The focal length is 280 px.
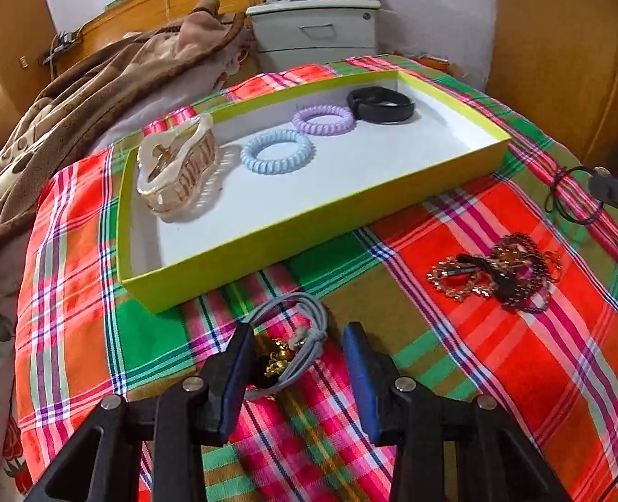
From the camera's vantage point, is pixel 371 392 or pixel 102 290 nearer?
pixel 371 392

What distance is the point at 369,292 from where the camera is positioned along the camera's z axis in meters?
0.138

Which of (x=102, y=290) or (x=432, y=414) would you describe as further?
(x=102, y=290)

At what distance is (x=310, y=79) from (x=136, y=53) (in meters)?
0.896

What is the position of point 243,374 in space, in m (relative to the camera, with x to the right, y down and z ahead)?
(-0.023, 0.043, 0.090)

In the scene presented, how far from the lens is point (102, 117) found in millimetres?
372

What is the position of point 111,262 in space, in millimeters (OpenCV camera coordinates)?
(-139, 7, 164)

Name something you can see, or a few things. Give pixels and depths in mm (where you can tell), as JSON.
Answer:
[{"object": "blue coil tie", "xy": [278, 151]}, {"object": "yellow-green tray", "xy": [301, 222], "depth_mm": 132}, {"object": "black band", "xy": [381, 105]}, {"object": "gold charm", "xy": [285, 345], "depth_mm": 117}, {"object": "brown blanket", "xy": [72, 116]}, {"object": "purple coil tie", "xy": [323, 119]}]

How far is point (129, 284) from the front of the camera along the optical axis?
0.114 metres

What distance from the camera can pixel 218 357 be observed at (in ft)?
0.294

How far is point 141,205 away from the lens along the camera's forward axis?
18.1 cm

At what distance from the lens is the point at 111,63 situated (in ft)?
2.159

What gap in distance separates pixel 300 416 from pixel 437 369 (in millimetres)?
66

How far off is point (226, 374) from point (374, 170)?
0.164 metres

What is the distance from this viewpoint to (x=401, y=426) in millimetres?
64

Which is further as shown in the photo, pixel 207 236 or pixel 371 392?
pixel 207 236

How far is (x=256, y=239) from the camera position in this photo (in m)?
0.127

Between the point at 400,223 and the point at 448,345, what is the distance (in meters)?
0.078
